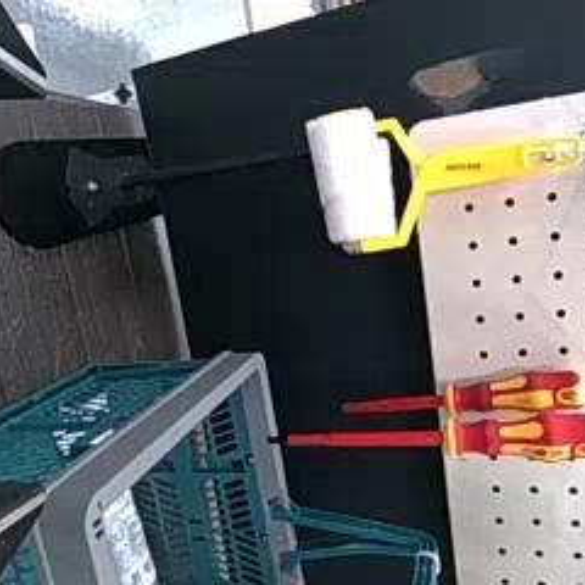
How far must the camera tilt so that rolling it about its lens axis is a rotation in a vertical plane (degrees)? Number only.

19

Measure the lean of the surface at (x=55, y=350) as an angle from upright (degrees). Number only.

90

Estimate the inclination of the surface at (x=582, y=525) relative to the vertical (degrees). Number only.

1

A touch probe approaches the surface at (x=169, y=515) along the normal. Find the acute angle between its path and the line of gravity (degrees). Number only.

89

